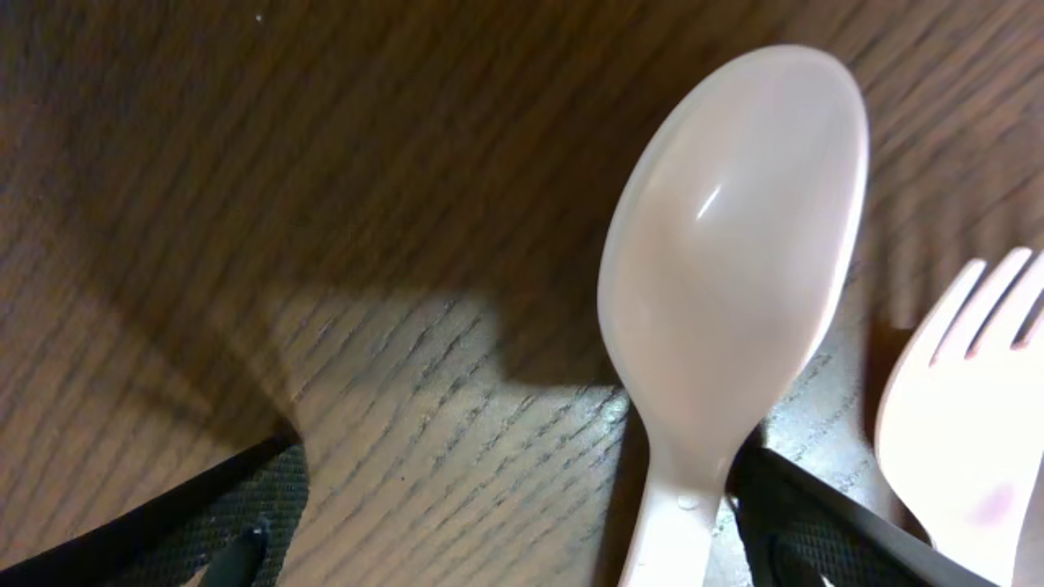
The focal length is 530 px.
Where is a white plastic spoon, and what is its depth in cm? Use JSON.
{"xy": [729, 242], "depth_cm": 7.2}
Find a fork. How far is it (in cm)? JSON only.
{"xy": [958, 445], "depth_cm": 8.4}
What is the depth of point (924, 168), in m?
0.071
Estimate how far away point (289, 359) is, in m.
0.086
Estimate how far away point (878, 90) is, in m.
0.068
